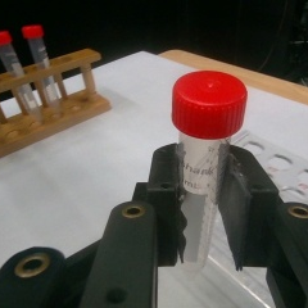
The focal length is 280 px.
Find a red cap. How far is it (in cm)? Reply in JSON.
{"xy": [209, 104], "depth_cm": 5.8}
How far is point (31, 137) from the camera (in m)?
0.362
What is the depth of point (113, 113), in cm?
41.5
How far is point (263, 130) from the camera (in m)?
0.359
